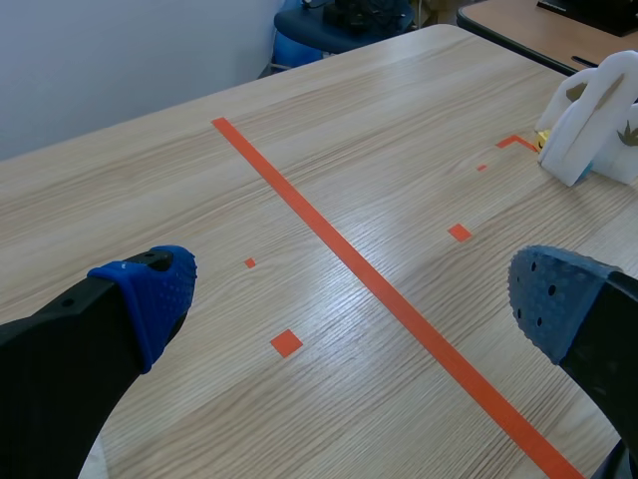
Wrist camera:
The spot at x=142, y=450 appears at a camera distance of 0.271 meters.
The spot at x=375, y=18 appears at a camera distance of 1.486 meters.
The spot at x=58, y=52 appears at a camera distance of 1.048 meters.
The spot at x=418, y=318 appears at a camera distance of 0.345 meters.
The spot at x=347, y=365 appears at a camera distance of 0.316 meters.
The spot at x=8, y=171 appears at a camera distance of 0.444 meters.
